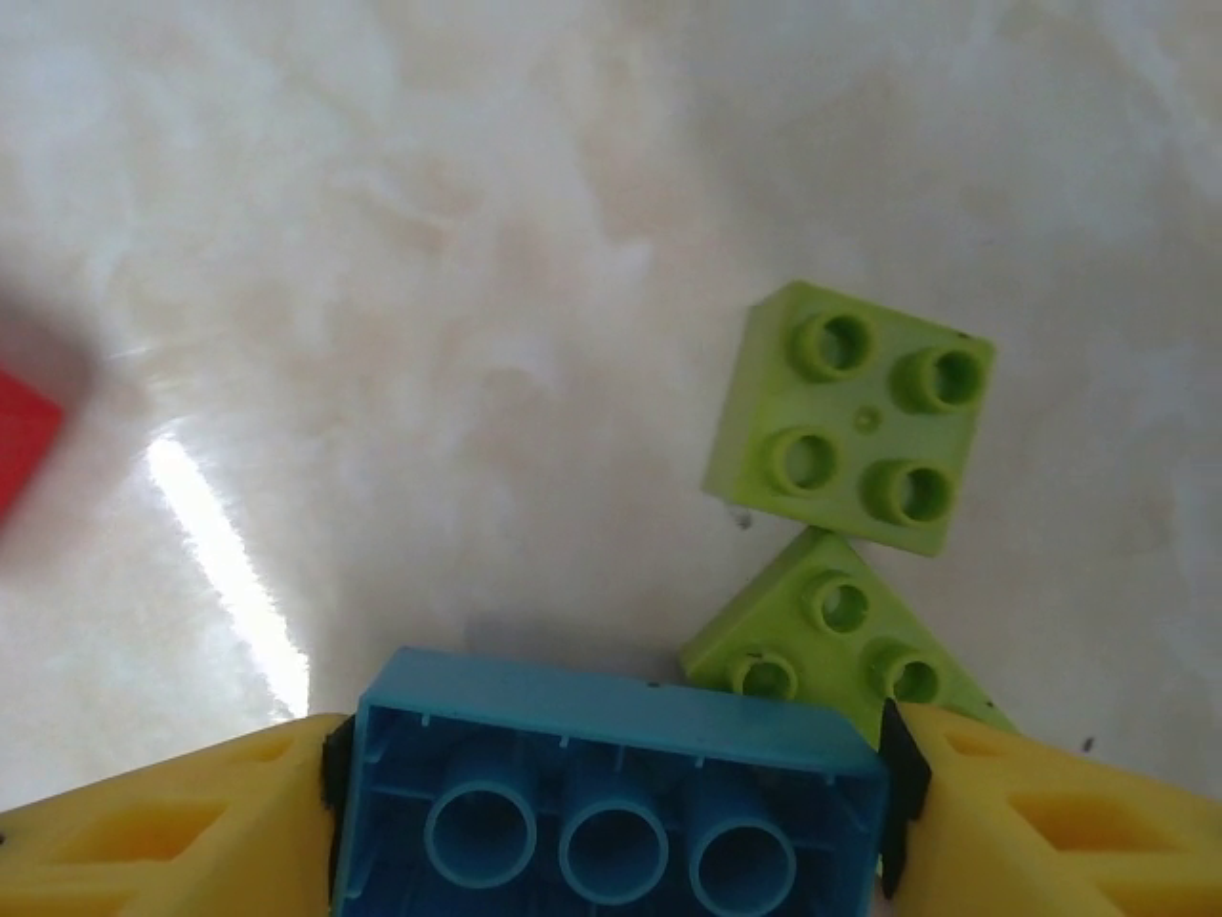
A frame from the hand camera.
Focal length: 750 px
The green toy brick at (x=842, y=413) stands 2.0 cm high.
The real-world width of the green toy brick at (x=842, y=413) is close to 3.5 cm.
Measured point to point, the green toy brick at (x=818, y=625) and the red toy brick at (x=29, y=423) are 11.5 cm apart.
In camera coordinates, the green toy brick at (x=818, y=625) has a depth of 10.9 cm.
